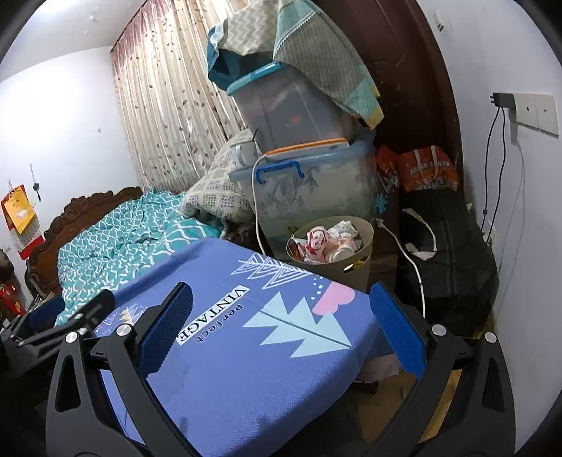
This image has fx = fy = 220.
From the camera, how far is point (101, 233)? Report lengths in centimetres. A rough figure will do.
153cm
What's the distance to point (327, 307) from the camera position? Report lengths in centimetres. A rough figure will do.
30cm
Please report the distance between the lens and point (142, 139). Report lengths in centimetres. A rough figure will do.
191cm
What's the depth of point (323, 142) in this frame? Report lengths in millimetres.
561mm
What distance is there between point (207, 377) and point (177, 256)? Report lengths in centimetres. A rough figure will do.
48cm
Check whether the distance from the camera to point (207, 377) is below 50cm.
yes
